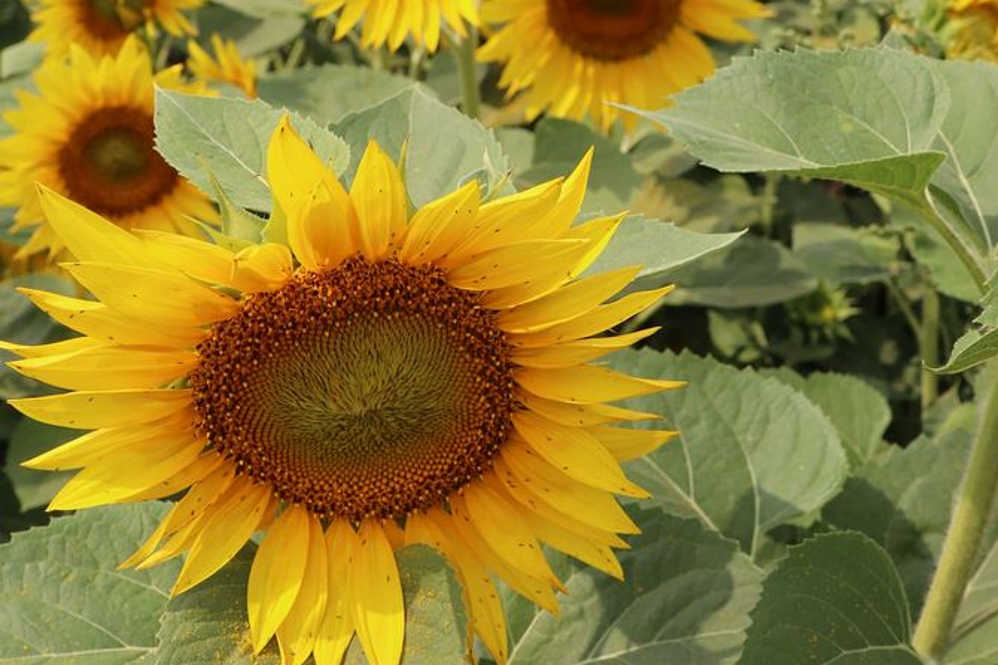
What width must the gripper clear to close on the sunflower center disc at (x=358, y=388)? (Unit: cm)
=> 10.9 centimeters
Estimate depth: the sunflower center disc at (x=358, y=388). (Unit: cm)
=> 70.3 centimeters
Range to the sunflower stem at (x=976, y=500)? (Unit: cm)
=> 78.0 centimeters
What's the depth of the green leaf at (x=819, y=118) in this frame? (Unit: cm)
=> 75.7 centimeters
